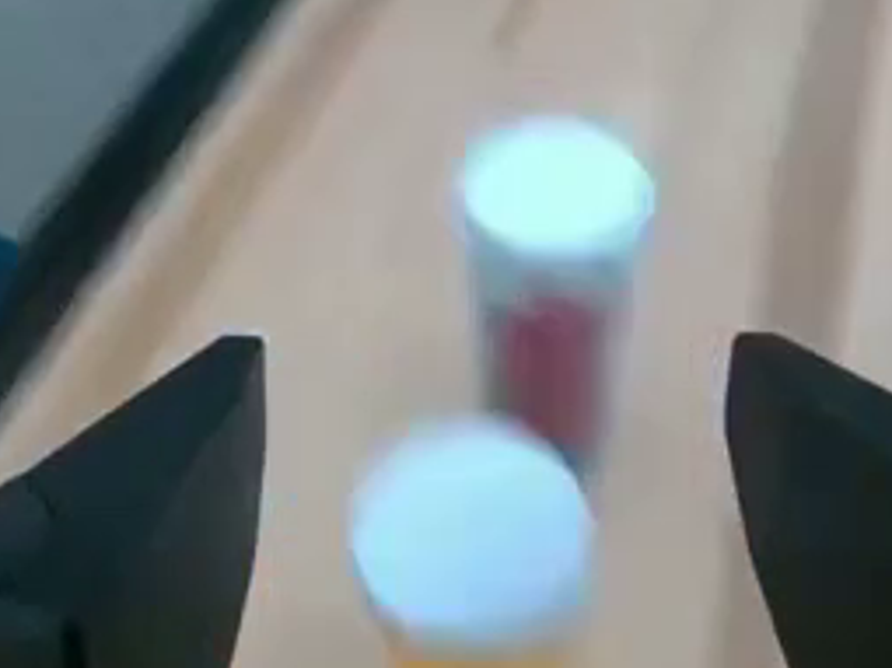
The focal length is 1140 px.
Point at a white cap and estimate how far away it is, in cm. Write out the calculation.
Pixel: (473, 522)
Edges: (351, 533), (592, 533)
Span in pixels = 592 - 351 = 241 px
True span ≈ 2.6 cm
Depth = focal length × true span / span in pixels = 1140 × 2.6 / 241 = 12.3 cm
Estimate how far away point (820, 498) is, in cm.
8.2
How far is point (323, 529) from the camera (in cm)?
19.0
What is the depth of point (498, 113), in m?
0.26
